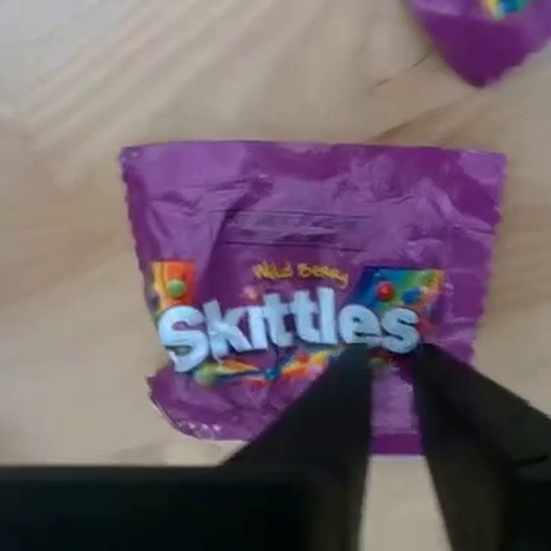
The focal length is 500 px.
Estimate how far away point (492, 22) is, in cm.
9.1
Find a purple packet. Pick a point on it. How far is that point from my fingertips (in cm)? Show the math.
Where the fingertips would meet: pixel (390, 367), depth ≈ 11.0 cm
Purple packet: pixel (314, 244), depth ≈ 9.5 cm
Forward = object depth - fingertip depth = 9.5 - 11.0 = -1.5 cm
Right of the fingertips ≈ -1.6 cm
Down from the fingertips ≈ -2.6 cm
Straight-line distance = √(forward² + right² + down²) = √((-1.5)² + (-1.6)² + (-2.6)²) = 3.4 cm
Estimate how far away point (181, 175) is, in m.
0.094
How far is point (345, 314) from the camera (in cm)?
9.7
